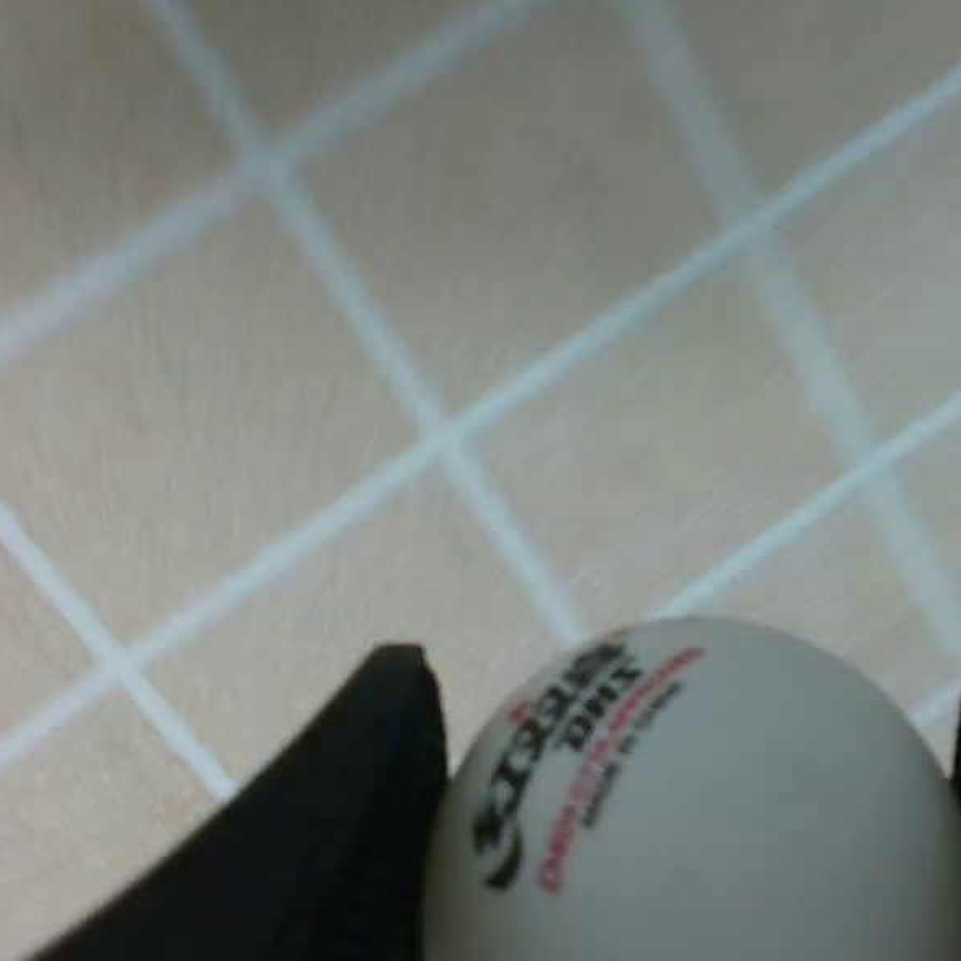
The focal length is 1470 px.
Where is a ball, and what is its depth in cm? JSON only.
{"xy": [700, 811], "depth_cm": 8.8}
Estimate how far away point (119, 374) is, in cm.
17.7
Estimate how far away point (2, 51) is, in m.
0.164
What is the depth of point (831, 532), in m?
0.213
